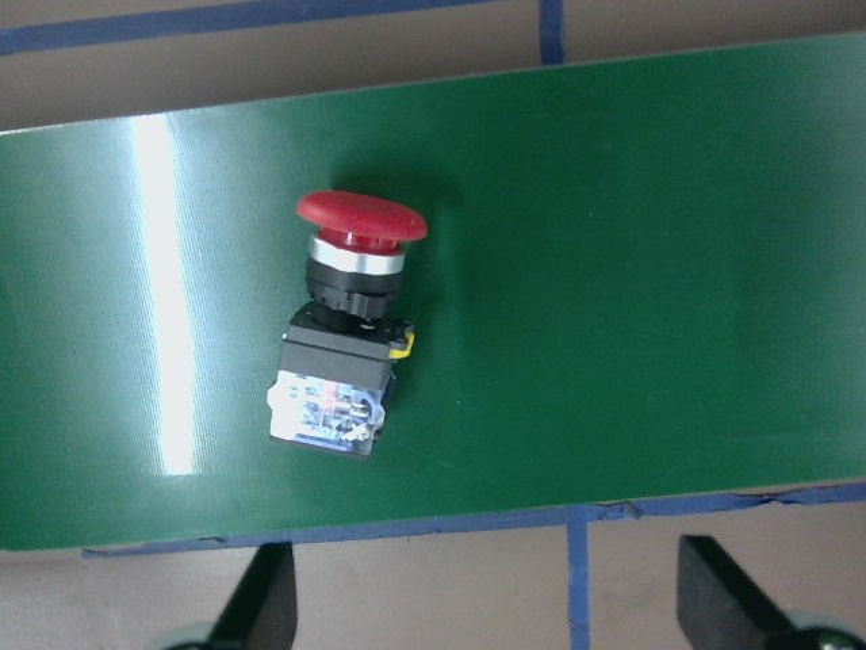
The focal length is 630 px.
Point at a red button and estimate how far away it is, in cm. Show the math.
Location: (359, 222)
Endpoints: (298, 210), (424, 235)
Size in pixels = √((424 − 298)² + (235 − 210)²) = 128 px
Physical size ≈ 3.8 cm
Distance from the camera = focal length × physical size ÷ size in pixels = 630 × 3.8 ÷ 128 = 18.7 cm
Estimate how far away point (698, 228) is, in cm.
20.4
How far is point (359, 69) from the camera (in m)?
0.257
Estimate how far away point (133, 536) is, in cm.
23.0
